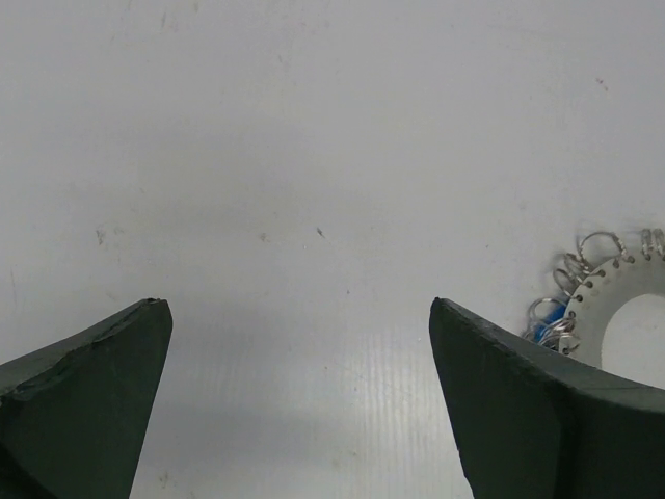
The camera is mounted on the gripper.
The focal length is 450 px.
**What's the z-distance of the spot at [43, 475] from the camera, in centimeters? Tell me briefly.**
Seen from the camera, the spot at [43, 475] lies at a depth of 7.5 centimeters.

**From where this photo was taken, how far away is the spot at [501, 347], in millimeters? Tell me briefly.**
In camera coordinates, the spot at [501, 347] has a depth of 101 millimeters.

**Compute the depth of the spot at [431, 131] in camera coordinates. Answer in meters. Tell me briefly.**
The spot at [431, 131] sits 0.315 meters from the camera.

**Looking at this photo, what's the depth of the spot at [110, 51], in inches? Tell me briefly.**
The estimated depth of the spot at [110, 51] from the camera is 12.3 inches.

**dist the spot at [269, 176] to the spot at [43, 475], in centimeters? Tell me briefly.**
A string stretched from the spot at [269, 176] to the spot at [43, 475] would measure 23.9 centimeters.

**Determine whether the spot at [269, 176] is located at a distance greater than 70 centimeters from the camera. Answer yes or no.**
no

